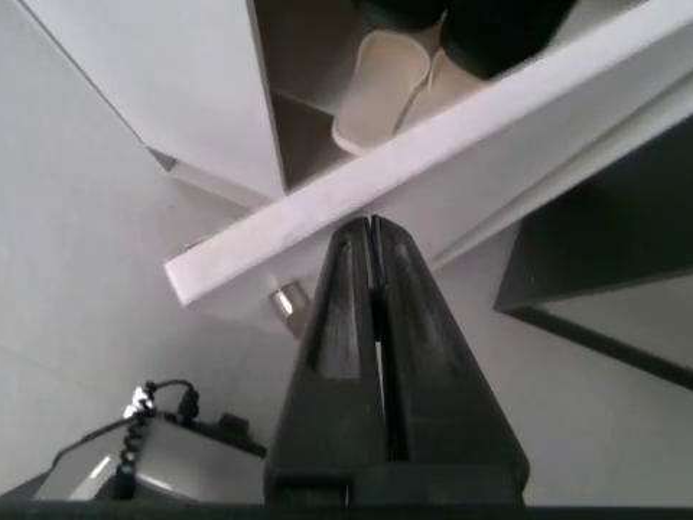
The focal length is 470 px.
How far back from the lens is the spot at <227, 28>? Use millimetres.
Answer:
389
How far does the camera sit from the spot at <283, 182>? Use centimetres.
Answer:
75.9
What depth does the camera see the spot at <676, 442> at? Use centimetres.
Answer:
99.5
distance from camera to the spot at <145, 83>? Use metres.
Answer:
0.585
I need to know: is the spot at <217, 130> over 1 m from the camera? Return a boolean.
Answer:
false
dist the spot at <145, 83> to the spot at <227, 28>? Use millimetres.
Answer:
251
